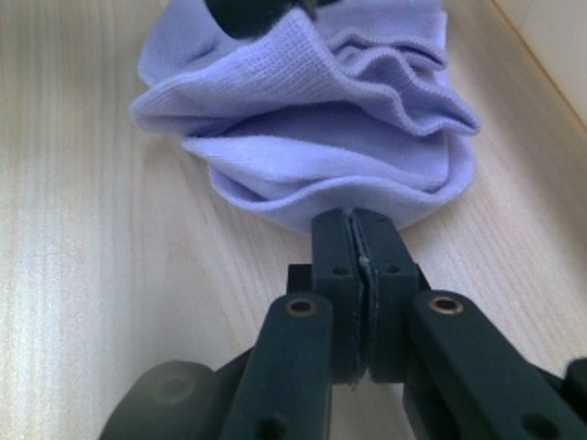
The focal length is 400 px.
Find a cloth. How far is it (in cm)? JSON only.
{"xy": [323, 116], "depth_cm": 10.4}
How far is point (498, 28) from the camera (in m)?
0.151
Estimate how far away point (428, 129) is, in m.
0.099
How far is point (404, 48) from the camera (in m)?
0.111
